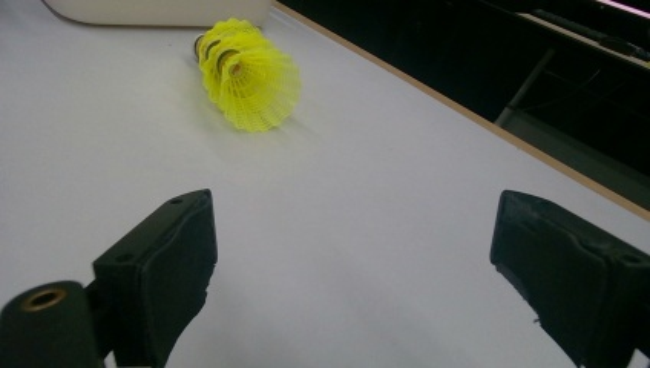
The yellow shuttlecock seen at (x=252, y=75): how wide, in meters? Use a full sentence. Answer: The physical width of the yellow shuttlecock seen at (x=252, y=75) comes out to 0.063 m.
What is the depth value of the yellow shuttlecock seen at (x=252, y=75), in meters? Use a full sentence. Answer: Relative to the camera, the yellow shuttlecock seen at (x=252, y=75) sits at a depth of 0.267 m.
